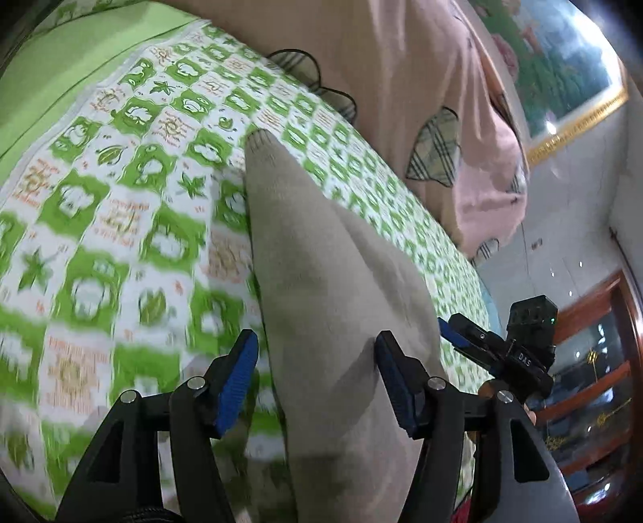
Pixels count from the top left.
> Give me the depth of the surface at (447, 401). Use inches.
2.6 in
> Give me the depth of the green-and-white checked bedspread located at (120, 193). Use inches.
4.5 in
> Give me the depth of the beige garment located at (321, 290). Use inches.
5.5 in
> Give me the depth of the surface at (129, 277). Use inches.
4.2 in
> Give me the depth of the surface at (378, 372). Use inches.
4.9 in
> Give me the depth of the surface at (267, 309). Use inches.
6.0 in
